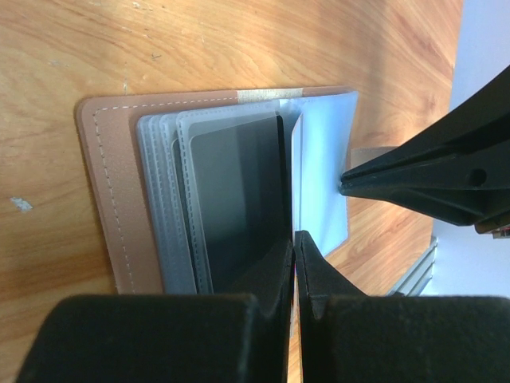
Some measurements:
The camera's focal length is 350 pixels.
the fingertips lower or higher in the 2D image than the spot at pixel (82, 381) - higher
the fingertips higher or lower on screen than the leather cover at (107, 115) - lower
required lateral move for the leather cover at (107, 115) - left
